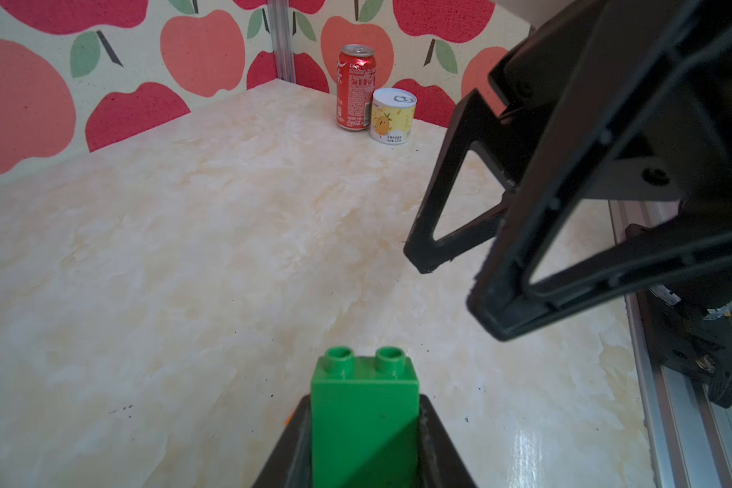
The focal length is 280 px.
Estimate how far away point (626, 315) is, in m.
0.286
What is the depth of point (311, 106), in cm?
59.0
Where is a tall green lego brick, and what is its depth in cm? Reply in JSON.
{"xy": [364, 397], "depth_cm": 7.7}
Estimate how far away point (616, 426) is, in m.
0.216
